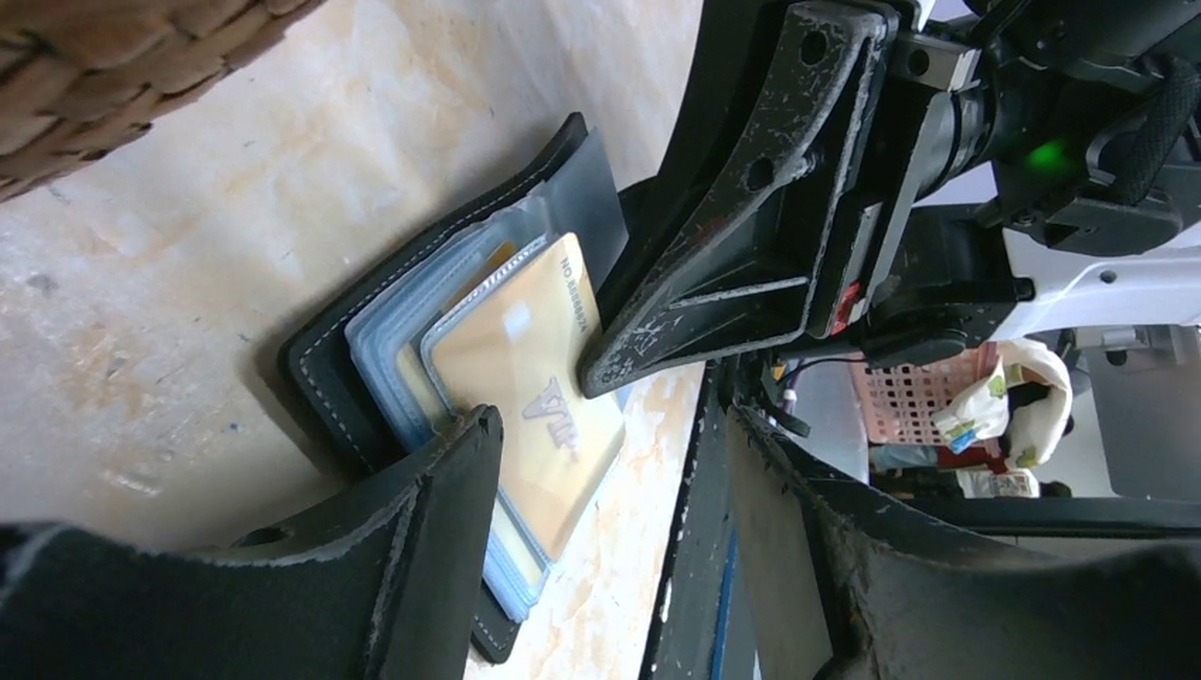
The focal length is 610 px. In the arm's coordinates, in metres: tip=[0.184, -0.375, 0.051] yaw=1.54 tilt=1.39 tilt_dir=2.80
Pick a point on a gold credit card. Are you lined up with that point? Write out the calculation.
Gold credit card: at (531, 383)
Where the gripper would land if lowered straight down: (519, 431)
Gap right in the image ~ 0.001 m
Gap up in the image ~ 0.013 m
Image right, in the arm's axes = (cos(yaw), sin(yaw)) = (cos(1.54), sin(1.54)) = (0.031, 1.000)
Image up, in the arm's axes = (-sin(yaw), cos(yaw)) = (-1.000, 0.031)
Move = gap right * image right + gap up * image up = 0.001 * (0.031, 1.000) + 0.013 * (-1.000, 0.031) = (-0.013, 0.001) m
Target = tip + move = (0.184, -0.375) + (-0.013, 0.001) = (0.171, -0.374) m
Distance to move = sqrt((-0.013)**2 + 0.001**2) = 0.013 m
Lined up (within 0.02 m)? 0.013 < 0.02, so yes
